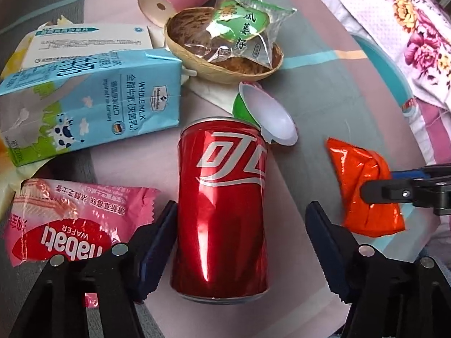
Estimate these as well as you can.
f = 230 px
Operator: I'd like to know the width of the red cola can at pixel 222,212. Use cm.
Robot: Probably around 4.2 cm.
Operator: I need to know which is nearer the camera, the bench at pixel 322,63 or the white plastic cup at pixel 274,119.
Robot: The white plastic cup is closer.
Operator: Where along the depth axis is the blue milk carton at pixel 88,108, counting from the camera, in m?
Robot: It's roughly 0.106 m from the lens.
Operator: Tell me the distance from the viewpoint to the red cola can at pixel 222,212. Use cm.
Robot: That's 10.1 cm.
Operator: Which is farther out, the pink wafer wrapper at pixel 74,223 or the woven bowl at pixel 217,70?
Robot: Looks like the woven bowl.
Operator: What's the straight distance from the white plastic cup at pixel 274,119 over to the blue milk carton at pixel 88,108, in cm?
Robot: I get 12.9 cm.
